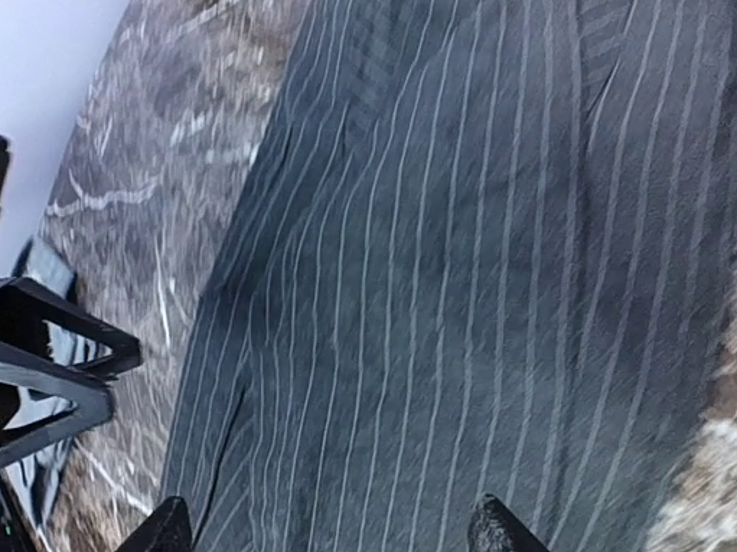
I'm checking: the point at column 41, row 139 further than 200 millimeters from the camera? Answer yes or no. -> yes
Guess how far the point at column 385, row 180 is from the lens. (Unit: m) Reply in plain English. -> The point at column 385, row 180 sits 0.21 meters from the camera.
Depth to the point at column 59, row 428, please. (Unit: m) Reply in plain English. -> From the lens, the point at column 59, row 428 is about 0.17 meters away.
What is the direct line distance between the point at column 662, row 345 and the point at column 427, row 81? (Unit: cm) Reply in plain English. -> distance from the point at column 662, row 345 to the point at column 427, row 81 is roughly 15 centimeters
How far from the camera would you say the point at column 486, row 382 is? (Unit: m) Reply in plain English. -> The z-distance from the camera to the point at column 486, row 382 is 0.18 meters.
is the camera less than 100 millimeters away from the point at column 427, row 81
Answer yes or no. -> no
